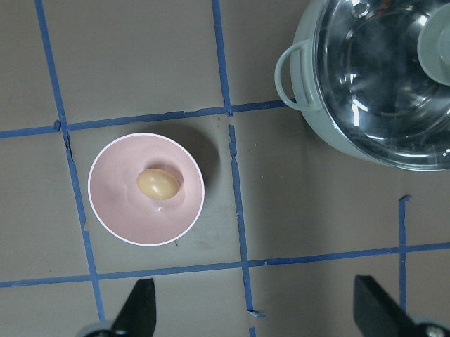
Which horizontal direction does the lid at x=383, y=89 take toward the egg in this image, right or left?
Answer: Left
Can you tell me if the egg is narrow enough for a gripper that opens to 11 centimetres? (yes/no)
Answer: Yes
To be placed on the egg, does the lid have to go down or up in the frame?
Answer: Down
